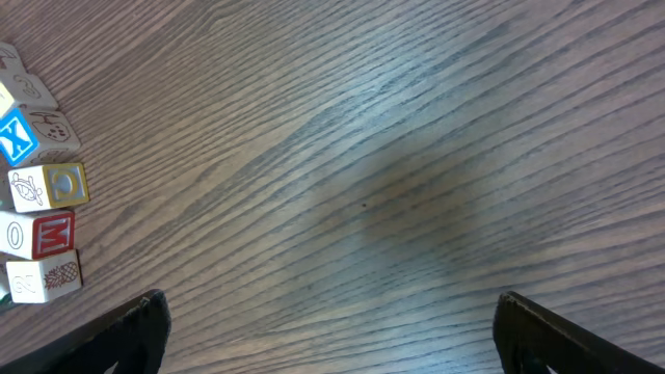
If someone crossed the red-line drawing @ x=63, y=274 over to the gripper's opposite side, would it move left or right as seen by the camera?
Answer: Right
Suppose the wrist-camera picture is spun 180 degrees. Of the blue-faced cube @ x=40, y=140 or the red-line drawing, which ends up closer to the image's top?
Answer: The red-line drawing
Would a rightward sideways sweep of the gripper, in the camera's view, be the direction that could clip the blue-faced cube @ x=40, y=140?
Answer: No
